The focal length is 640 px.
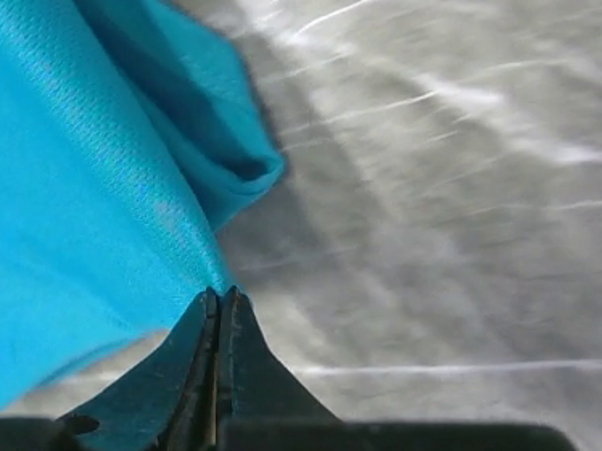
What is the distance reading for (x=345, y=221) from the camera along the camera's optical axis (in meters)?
0.177

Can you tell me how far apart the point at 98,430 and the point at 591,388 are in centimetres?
14.6

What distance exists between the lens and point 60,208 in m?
0.192

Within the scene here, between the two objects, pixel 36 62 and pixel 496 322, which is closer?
pixel 36 62

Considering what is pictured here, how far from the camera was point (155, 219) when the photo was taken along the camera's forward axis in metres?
0.161

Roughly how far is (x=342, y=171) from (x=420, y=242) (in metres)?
0.028

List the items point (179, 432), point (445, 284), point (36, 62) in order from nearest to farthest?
point (179, 432)
point (36, 62)
point (445, 284)

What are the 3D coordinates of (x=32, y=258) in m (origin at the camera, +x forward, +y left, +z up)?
(0.208, 0.091, -0.011)

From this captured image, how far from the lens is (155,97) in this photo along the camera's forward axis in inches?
6.74

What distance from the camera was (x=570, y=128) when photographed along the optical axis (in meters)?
0.146

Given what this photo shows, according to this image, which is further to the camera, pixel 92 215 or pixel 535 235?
pixel 92 215

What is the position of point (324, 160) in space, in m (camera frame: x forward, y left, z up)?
(0.170, -0.006, 0.017)

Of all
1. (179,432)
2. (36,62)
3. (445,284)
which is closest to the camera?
(179,432)

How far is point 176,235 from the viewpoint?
0.529 ft

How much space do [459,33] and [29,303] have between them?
0.551 ft

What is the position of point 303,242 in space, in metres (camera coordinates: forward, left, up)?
(0.184, 0.000, -0.005)

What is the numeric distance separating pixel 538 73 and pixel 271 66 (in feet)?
0.207

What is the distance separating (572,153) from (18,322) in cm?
18.9

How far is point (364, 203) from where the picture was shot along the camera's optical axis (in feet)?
0.565

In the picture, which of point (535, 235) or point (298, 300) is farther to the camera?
point (298, 300)

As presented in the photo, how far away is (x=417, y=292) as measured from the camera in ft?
0.589

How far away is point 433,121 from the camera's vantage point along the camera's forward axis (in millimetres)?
155

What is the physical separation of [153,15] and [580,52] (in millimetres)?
102
